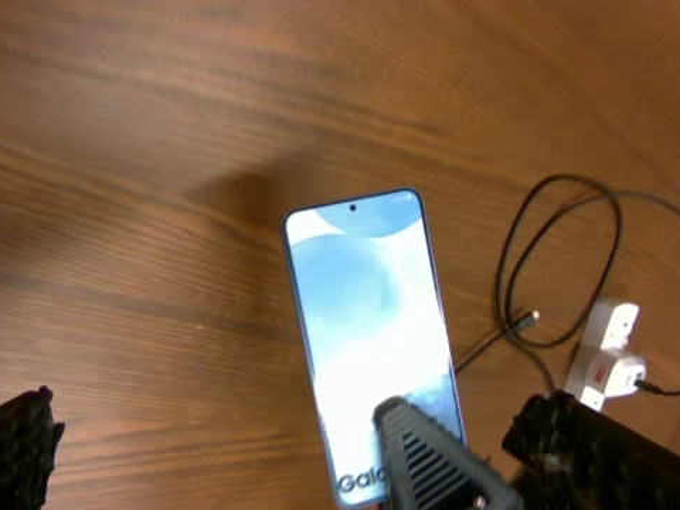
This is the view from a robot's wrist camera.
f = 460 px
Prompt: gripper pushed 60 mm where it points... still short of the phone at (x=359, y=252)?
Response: Yes

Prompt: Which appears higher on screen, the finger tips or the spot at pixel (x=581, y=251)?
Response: The spot at pixel (x=581, y=251)

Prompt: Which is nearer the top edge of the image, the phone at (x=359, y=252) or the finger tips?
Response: The phone at (x=359, y=252)

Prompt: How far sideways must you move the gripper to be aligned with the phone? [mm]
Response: Right 41 mm

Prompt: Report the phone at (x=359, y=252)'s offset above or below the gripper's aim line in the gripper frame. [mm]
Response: Down 31 mm

